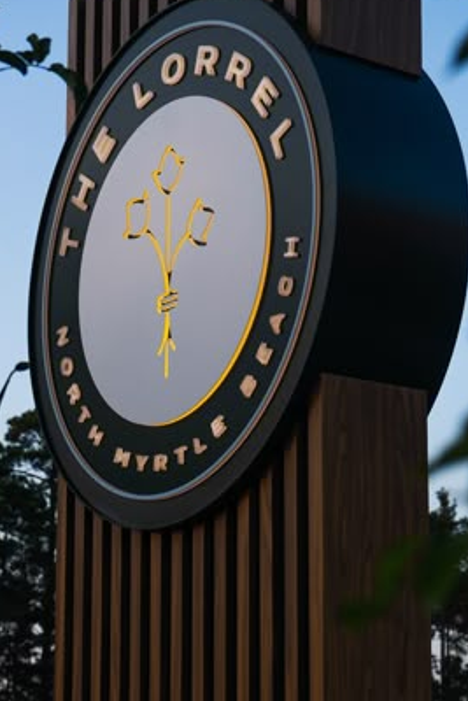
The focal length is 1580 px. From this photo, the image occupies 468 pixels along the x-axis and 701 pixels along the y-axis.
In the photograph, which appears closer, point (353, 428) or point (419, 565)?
point (419, 565)

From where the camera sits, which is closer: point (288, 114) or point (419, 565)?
point (419, 565)

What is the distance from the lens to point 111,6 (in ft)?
28.6

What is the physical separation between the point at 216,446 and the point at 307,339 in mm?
746

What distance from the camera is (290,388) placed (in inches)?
263

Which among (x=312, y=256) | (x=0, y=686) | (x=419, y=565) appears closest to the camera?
(x=419, y=565)

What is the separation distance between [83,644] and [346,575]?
2.01 m

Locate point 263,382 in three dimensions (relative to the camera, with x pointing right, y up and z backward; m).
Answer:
(0.13, -0.14, -6.84)

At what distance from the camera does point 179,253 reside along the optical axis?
297 inches

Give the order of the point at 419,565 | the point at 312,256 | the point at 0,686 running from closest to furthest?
the point at 419,565
the point at 312,256
the point at 0,686

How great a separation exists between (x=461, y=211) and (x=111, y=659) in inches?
109

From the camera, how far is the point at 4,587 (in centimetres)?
4346

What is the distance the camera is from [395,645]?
652cm

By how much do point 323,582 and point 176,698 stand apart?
119 cm

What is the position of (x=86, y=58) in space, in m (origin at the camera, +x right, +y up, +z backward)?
(-0.81, 1.61, -8.85)

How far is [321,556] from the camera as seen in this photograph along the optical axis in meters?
6.46

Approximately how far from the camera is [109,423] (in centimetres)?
769

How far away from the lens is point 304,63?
6902 millimetres

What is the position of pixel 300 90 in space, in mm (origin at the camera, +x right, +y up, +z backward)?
(287, 1118, -6890)

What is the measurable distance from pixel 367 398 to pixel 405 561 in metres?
5.84

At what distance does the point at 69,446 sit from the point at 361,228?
2.13 m

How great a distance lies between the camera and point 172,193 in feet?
25.1
